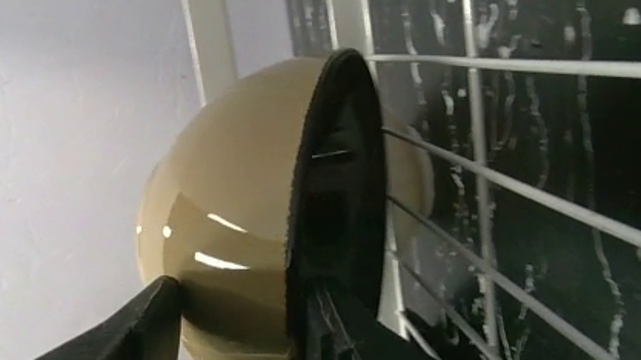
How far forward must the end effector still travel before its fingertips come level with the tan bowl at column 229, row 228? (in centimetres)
0.6 centimetres.
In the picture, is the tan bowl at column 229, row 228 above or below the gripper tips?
Above.
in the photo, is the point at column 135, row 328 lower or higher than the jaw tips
Lower.
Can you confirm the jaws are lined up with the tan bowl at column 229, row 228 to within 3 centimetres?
Yep.
